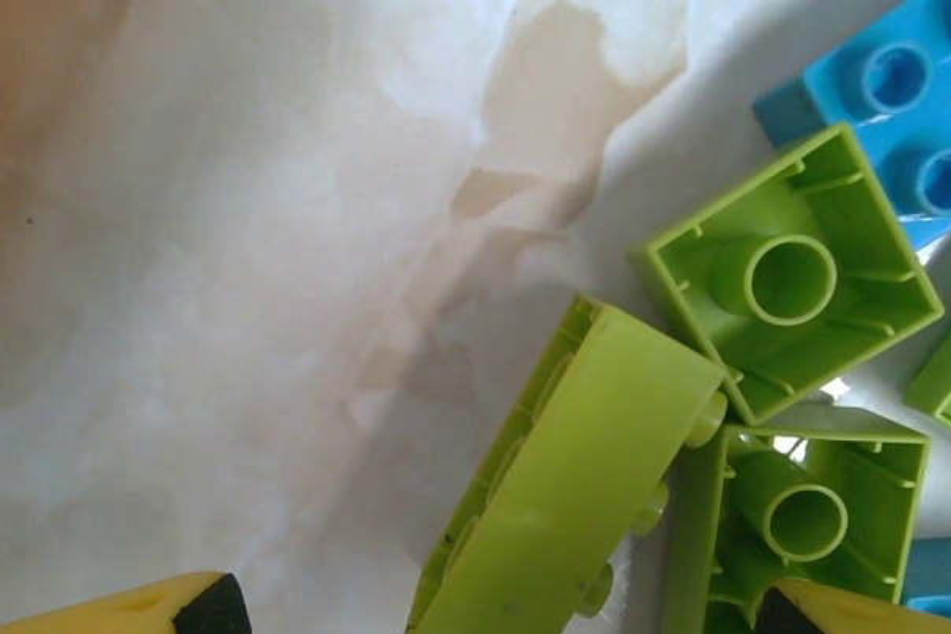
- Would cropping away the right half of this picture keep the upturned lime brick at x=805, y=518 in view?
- no
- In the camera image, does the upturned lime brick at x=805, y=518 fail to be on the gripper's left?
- yes
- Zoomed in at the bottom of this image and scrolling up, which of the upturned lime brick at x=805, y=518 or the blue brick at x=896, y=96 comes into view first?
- the upturned lime brick
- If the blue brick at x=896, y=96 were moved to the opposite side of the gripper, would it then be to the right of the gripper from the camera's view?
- no
